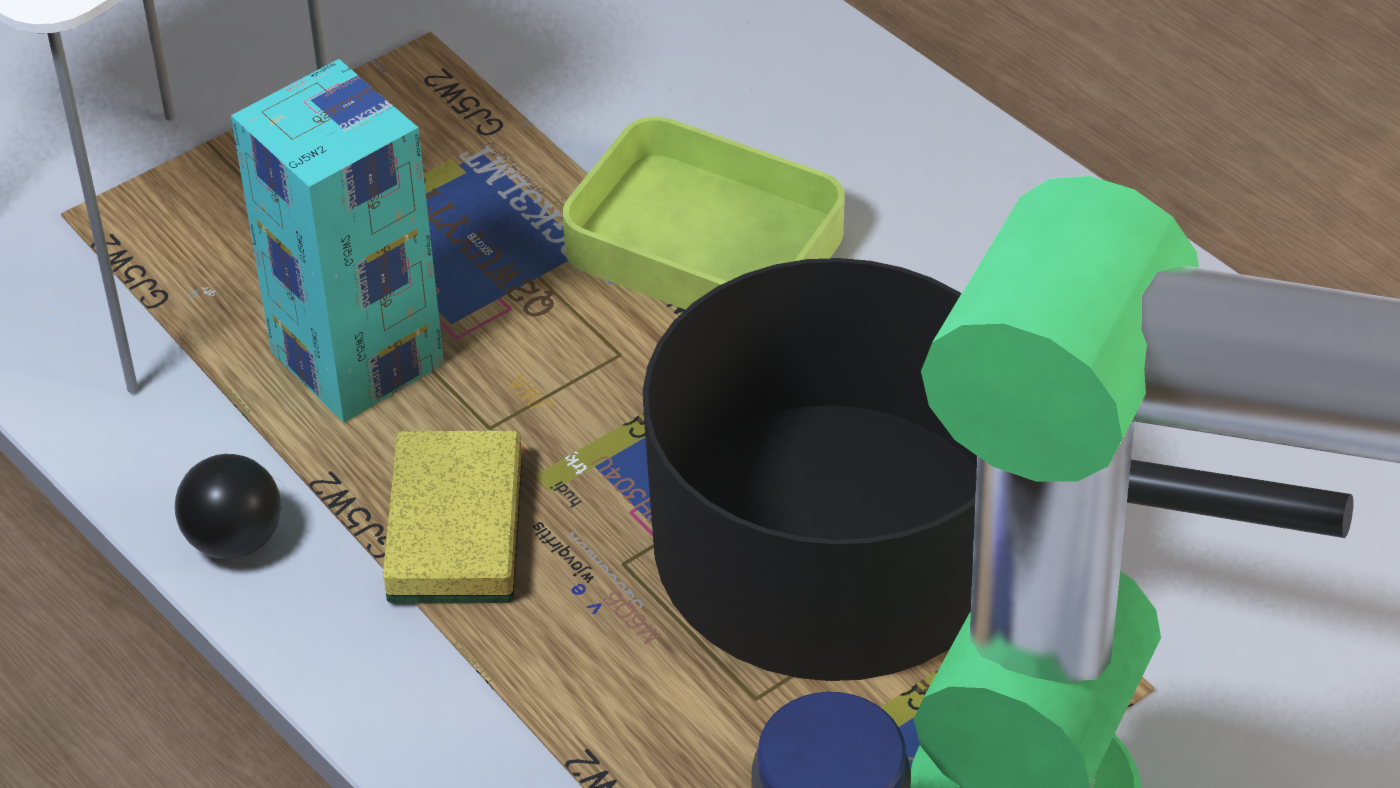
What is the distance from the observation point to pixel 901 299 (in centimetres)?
161.1

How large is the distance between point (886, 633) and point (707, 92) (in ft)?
1.548

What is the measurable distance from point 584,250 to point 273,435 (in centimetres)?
21.5

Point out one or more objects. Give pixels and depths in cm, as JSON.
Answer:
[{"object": "box", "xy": [341, 237], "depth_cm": 158.7}, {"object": "ball", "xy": [227, 506], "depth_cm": 157.9}]

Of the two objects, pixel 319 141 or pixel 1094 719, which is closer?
pixel 1094 719

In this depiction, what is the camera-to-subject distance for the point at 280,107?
1587mm

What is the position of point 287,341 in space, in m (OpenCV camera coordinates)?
(-0.233, -0.030, 1.688)

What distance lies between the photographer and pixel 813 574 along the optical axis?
1.489 metres

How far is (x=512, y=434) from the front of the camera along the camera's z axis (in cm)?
164.2

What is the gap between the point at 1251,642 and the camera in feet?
5.161

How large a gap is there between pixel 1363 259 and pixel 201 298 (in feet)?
4.152

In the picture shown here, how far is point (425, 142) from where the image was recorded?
184.0 centimetres

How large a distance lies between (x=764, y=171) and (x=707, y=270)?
77 millimetres

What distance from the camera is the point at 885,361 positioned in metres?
1.649

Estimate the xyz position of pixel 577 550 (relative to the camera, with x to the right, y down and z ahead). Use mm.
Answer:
(-66, 85, 1617)

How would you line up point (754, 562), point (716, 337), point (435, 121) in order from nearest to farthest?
point (754, 562) → point (716, 337) → point (435, 121)

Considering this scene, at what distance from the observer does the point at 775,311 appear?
1622 mm

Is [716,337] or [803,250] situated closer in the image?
[716,337]
